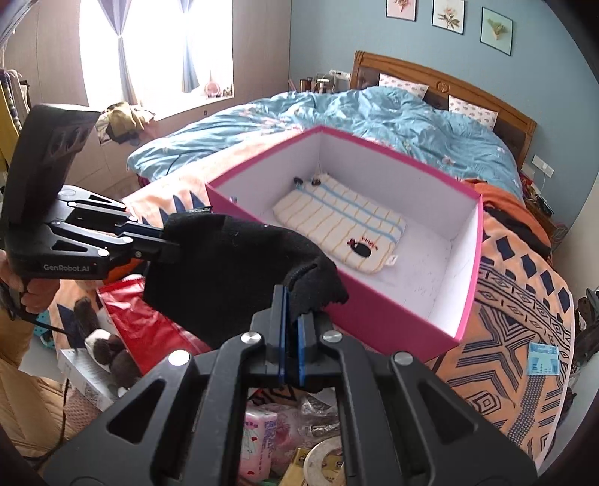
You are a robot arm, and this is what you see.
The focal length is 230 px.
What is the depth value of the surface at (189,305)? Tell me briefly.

Around 0.168 metres.

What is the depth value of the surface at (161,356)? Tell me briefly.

Around 0.155 metres.

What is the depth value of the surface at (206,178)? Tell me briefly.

Around 0.435 metres.

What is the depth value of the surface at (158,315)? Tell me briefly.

Around 0.182 metres.

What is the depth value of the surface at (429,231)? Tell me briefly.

Around 0.333 metres.

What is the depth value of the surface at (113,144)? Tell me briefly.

Around 1.412 metres.

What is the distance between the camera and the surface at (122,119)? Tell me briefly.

About 1.347 metres from the camera.

